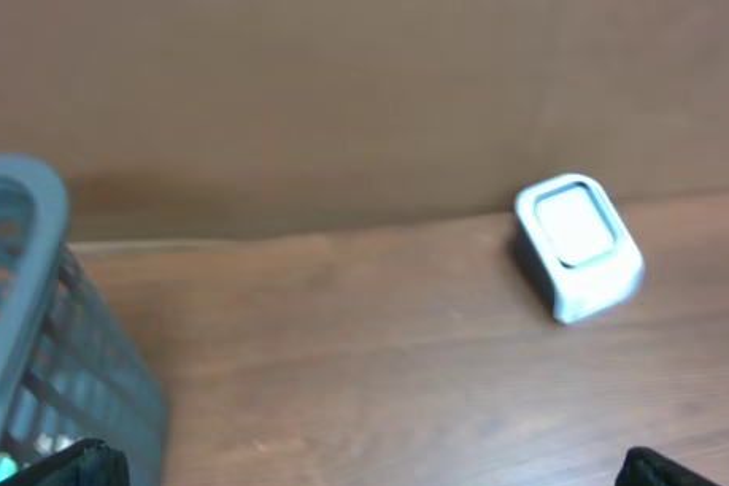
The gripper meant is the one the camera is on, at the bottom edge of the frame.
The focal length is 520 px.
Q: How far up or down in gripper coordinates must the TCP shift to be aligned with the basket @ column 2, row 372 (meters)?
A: It's 0.069 m down.
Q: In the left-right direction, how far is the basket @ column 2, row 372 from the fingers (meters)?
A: 0.170 m to the left, roughly.
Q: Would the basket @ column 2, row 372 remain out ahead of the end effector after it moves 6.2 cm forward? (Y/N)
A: Y
